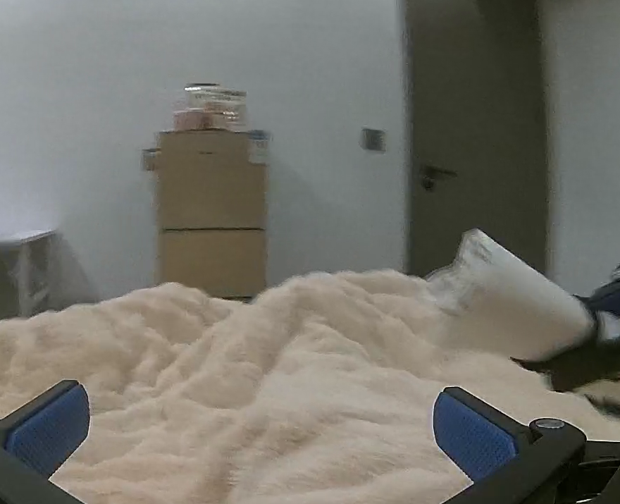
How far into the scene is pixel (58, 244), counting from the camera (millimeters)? 2123mm.
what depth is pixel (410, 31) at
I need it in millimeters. 2342mm.
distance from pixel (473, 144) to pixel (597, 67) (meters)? 0.746m.
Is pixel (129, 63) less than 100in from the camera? Yes.
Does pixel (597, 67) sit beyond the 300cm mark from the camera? No.
